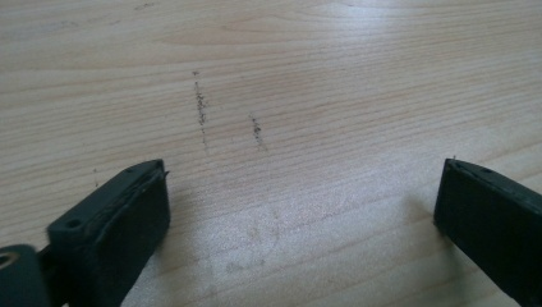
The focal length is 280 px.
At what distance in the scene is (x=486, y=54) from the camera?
13.0 cm

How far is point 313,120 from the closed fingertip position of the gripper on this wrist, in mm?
22

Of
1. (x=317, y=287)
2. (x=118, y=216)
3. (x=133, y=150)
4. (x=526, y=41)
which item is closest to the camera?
(x=118, y=216)

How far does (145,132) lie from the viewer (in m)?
0.113

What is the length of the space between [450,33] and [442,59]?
0.063 feet

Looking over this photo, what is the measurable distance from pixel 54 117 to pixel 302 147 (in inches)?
4.18

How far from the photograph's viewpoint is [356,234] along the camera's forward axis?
0.094 metres

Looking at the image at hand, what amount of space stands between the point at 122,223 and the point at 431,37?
0.500 feet

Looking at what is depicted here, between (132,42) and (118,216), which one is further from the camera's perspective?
(132,42)

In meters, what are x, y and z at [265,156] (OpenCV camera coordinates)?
(-0.002, 0.001, 0.107)

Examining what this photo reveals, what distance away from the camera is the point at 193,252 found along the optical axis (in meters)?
0.092

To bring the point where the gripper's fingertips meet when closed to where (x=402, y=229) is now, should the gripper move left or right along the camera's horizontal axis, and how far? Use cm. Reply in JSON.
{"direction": "right", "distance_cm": 3.5}

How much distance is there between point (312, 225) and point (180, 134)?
0.205 feet

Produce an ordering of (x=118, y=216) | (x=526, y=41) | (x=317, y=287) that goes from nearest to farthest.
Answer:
(x=118, y=216) < (x=317, y=287) < (x=526, y=41)

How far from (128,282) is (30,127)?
0.306 feet

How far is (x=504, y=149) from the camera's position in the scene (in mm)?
107

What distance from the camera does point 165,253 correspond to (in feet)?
0.302

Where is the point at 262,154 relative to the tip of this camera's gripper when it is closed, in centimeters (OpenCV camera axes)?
(-1.3, -0.7, -0.6)

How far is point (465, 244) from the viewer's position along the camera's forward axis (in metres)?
0.074

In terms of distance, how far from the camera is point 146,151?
10.9 cm

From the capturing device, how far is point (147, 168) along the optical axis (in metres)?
0.078

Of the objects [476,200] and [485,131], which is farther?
[485,131]

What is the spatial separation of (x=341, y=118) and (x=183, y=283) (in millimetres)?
84

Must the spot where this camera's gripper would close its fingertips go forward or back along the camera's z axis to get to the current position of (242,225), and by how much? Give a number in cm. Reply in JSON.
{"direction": "back", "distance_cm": 1.8}

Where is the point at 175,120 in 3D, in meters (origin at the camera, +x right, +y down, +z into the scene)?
(-0.040, -0.014, 0.116)

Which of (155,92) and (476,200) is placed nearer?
(476,200)

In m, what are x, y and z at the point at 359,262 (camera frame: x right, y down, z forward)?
(0.029, 0.035, 0.090)
